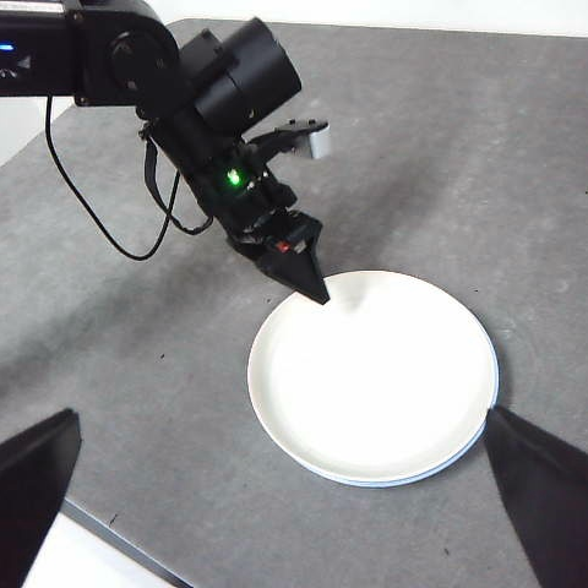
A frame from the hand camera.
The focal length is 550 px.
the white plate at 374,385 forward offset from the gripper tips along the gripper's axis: 12.4 in
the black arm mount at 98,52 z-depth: 13.3 in
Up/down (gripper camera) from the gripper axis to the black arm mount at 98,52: up
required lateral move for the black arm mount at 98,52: left
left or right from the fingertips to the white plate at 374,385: right
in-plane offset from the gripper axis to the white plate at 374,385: 3.2 in right; 7.0 in down
